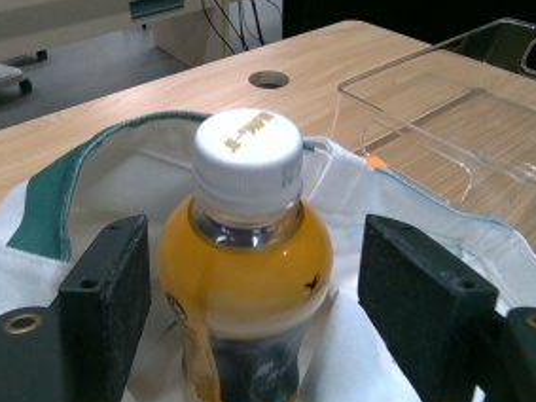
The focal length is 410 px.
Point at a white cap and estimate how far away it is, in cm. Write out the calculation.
Position in the image: (247, 152)
Edges: (194, 162), (300, 162)
Apparent size = 300 - 194 = 106 px
Real size: about 2.8 cm
Depth = focal length * real size / apparent size = 410 * 2.8 / 106 = 10.8 cm
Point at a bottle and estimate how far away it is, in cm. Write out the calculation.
Position in the image: (243, 241)
Edges: (165, 293), (332, 259)
Apparent size = sqrt((332 - 165)^2 + (293 - 259)^2) = 170 px
Real size: about 5.3 cm
Depth = focal length * real size / apparent size = 410 * 5.3 / 170 = 12.8 cm
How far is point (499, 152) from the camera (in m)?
0.38
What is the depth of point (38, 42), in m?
1.30
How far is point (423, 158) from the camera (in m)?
0.30
